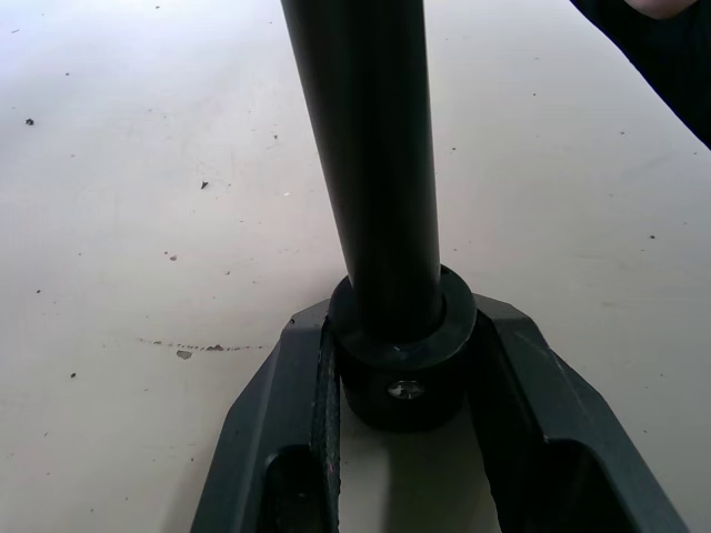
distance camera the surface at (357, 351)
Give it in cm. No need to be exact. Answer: 7
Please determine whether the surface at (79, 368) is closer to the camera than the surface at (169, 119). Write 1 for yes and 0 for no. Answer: 1
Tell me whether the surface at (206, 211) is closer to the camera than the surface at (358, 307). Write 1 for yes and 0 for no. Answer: 0
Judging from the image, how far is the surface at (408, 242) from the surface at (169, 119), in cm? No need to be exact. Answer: 19
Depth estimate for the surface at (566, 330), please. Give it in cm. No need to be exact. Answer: 11
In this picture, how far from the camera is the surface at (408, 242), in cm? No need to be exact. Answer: 7
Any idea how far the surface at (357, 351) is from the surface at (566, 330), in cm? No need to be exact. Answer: 6
